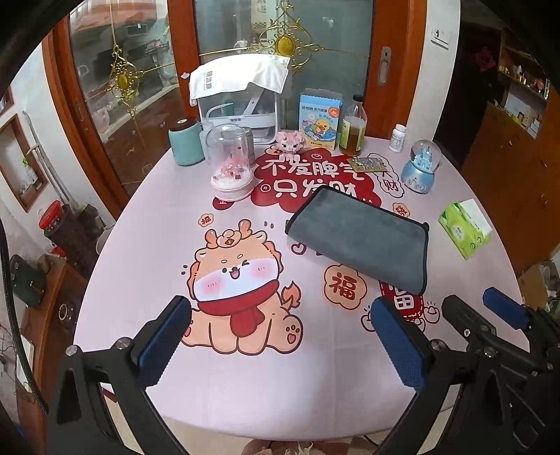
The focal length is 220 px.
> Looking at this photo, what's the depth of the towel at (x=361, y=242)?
41.2 centimeters.
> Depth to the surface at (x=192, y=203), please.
50.2 centimeters.
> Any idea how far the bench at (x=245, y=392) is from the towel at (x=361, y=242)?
34.6 centimeters.
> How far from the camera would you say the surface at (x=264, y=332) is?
32.1 centimeters.
